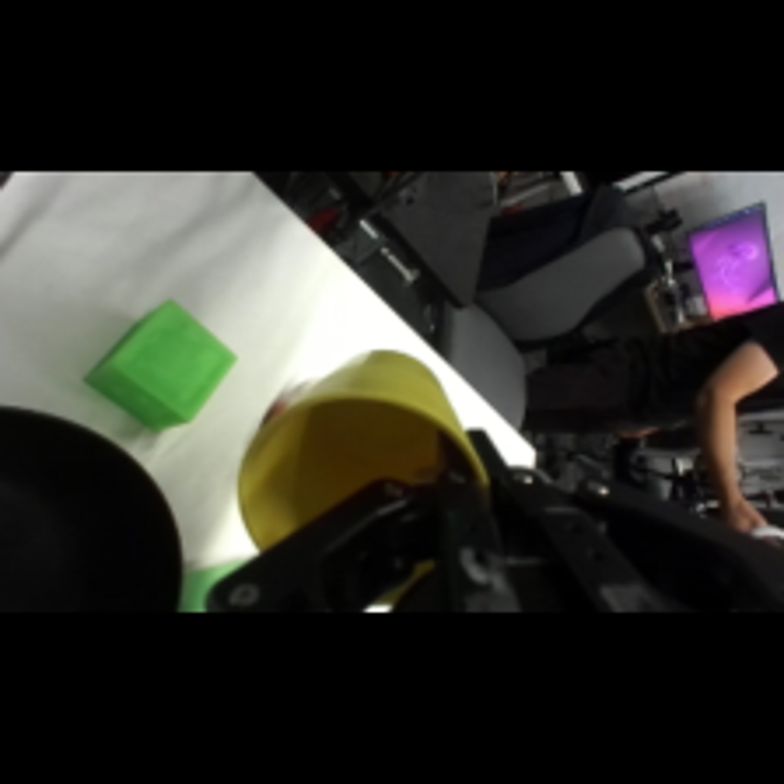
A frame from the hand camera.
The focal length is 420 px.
1. In terms of width, is the green cube located at (162, 365) larger than 5 in?
No.
2. In the wrist camera image, does the green cube located at (162, 365) need to be moved right or left to be at the yellow cup?
Right.
3. Which horizontal direction does the black bowl located at (71, 516) take toward the yellow cup in this image, right or left?
Right.
4. To place the black bowl located at (71, 516) at the green cube located at (162, 365), would a person move it down or up in the picture?
Up.
